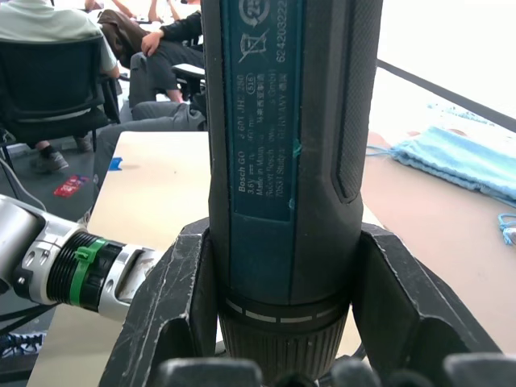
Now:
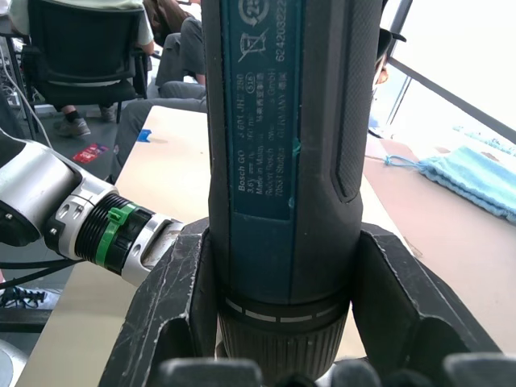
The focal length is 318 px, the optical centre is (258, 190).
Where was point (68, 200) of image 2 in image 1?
[33, 246]
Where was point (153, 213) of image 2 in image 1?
[123, 245]
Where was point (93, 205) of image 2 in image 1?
[59, 247]
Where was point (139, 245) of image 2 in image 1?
[111, 280]
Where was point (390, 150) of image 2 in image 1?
hidden
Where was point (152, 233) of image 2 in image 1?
[124, 266]
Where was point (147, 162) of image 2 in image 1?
[120, 191]
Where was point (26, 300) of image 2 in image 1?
[23, 346]
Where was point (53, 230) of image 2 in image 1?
[21, 280]
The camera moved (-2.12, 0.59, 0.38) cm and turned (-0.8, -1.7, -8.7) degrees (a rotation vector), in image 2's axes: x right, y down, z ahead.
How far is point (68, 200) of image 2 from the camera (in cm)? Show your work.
Same point in image 1: (33, 246)
Lens distortion: small
Without the rotation = (33, 246) rotated by (0.8, 1.7, 8.7) degrees = (42, 207)
Shift in x = 42 − 68 = -26 px
Pixels from centre = 42 − 258 = -216 px
Depth = (focal length × move right − pixels from centre × move ahead) ÷ shift = (318 × (-2.12) − (-216) × 0.38) ÷ (-26) = (-674.16 − (-82.08)) ÷ (-26) = -592.08 ÷ (-26) = 22.8 cm
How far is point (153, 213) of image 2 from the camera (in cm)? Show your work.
Same point in image 1: (123, 245)
Lens distortion: small
Without the rotation = (123, 245) rotated by (0.8, 1.7, 8.7) degrees = (128, 220)
Shift in x = 128 − 153 = -25 px
Pixels from centre = 128 − 258 = -130 px
Depth = (focal length × move right − pixels from centre × move ahead) ÷ shift = (318 × (-2.12) − (-130) × 0.38) ÷ (-25) = (-674.16 − (-49.4)) ÷ (-25) = -624.76 ÷ (-25) = 25.0 cm
